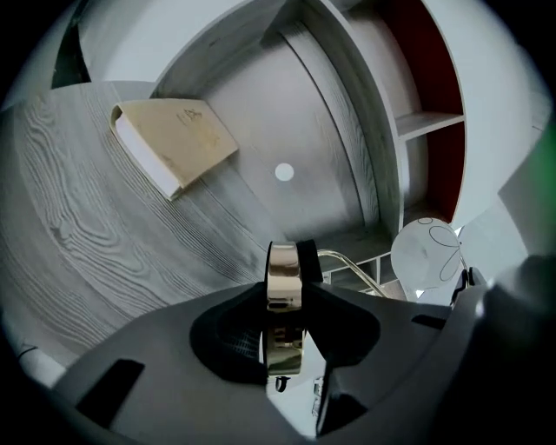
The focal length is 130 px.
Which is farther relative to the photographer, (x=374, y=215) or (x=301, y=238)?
(x=301, y=238)

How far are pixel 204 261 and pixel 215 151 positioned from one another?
0.635ft

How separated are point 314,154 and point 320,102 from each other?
0.119 meters

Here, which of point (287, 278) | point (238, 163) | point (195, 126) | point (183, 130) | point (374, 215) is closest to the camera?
point (287, 278)

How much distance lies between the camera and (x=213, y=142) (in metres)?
0.211

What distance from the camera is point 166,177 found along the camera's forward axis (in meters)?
0.132

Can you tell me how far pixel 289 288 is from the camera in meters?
0.081

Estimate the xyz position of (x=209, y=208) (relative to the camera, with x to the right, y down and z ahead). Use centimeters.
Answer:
(-12.2, -2.3, 21.7)

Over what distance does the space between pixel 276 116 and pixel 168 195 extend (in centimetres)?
26.4

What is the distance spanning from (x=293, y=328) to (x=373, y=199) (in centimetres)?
39.7

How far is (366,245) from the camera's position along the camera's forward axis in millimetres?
370

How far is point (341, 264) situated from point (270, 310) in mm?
365

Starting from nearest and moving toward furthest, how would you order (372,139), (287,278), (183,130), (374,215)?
1. (287,278)
2. (183,130)
3. (372,139)
4. (374,215)

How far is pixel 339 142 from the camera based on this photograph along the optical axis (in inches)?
10.37

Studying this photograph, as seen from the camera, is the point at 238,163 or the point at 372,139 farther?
the point at 238,163

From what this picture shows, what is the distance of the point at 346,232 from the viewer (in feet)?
1.431

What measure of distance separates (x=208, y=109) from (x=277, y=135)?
173 mm

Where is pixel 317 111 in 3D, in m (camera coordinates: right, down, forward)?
(0.084, -0.238, 0.229)

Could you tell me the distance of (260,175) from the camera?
335mm

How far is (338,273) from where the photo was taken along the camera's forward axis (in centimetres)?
59.5

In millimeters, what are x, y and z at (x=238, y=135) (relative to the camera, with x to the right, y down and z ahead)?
(-96, -206, 274)

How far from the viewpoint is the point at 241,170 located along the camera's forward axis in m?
0.328

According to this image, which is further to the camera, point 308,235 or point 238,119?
point 308,235
